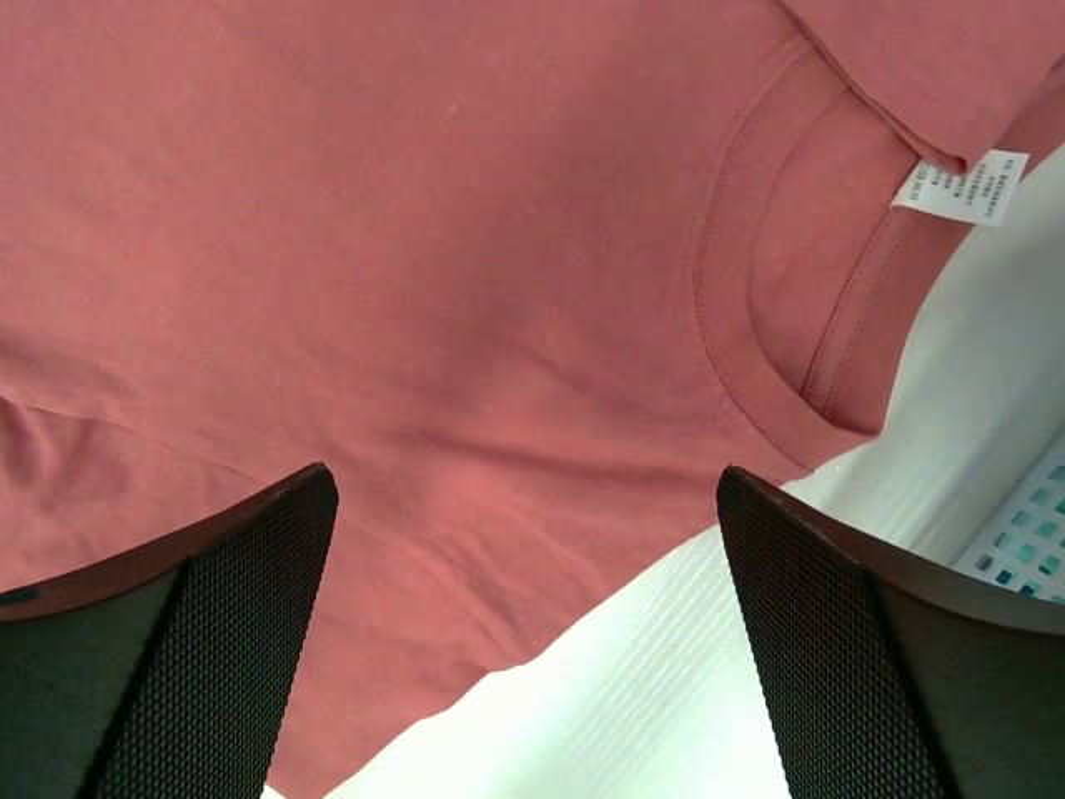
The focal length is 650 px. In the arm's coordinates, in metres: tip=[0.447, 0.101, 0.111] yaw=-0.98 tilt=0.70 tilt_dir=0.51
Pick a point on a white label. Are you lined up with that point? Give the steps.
White label: pixel (974, 198)
Spot straight below the gripper: (510, 404)
Error right in the image ~ 0.159 m
Error up in the image ~ 0.074 m
Image right, in the arm's axes = (cos(yaw), sin(yaw)) = (cos(-0.98), sin(-0.98)) = (0.557, -0.830)
Image up, in the arm's axes = (-sin(yaw), cos(yaw)) = (0.830, 0.557)
Move = error right * image right + error up * image up = 0.159 * (0.557, -0.830) + 0.074 * (0.830, 0.557) = (0.150, -0.091) m
Target = tip + move = (0.447, 0.101) + (0.150, -0.091) = (0.597, 0.010) m
Distance to move = sqrt(0.150**2 + (-0.091)**2) = 0.175 m
Lined up (within 0.02 m)? 0.175 >= 0.02, so no
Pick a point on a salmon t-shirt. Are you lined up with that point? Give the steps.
Salmon t-shirt: pixel (530, 265)
Spot straight below the gripper: (510, 404)
Error right in the image ~ 0.007 m
Error up in the image ~ 0.050 m
Image right, in the arm's axes = (cos(yaw), sin(yaw)) = (cos(-0.98), sin(-0.98)) = (0.557, -0.830)
Image up, in the arm's axes = (-sin(yaw), cos(yaw)) = (0.830, 0.557)
Move = error right * image right + error up * image up = 0.007 * (0.557, -0.830) + 0.050 * (0.830, 0.557) = (0.045, 0.022) m
Target = tip + move = (0.447, 0.101) + (0.045, 0.022) = (0.492, 0.123) m
Distance to move = sqrt(0.045**2 + 0.022**2) = 0.050 m
Lined up (within 0.02 m)? 0.050 >= 0.02, so no
